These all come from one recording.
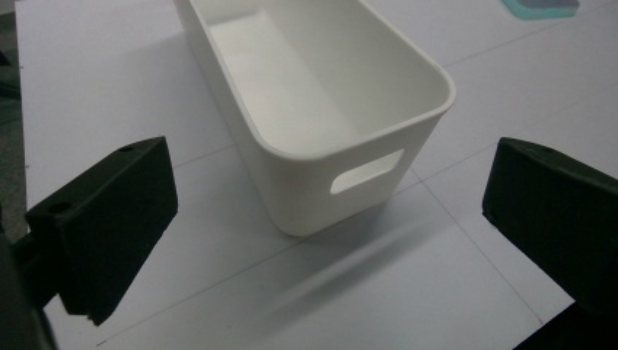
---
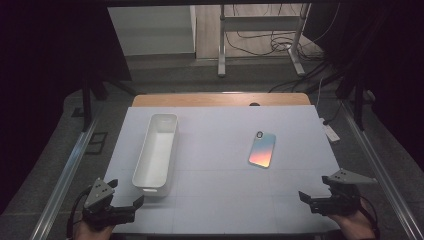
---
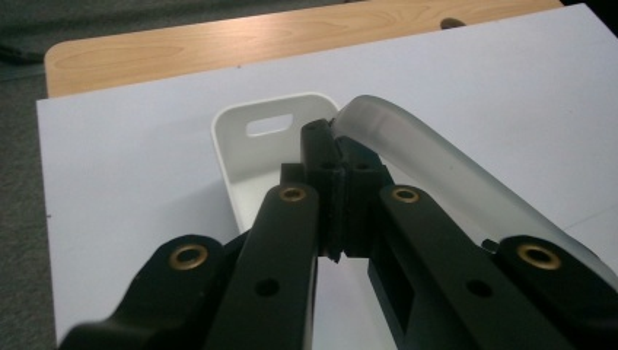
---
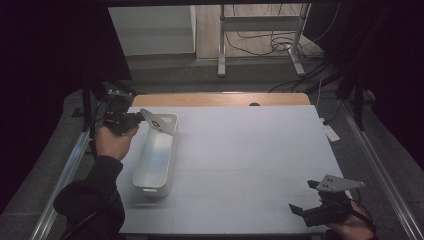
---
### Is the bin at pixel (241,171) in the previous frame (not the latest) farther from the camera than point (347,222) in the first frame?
yes

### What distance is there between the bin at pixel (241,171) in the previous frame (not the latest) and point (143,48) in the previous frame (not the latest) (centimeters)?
21.8

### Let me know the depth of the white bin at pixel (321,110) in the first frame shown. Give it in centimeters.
26.4

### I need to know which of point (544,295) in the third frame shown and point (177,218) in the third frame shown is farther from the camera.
point (177,218) in the third frame shown

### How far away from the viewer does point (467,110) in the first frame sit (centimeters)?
27.2

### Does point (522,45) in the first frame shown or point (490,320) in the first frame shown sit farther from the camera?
point (522,45) in the first frame shown

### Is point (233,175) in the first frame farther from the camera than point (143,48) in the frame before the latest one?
no

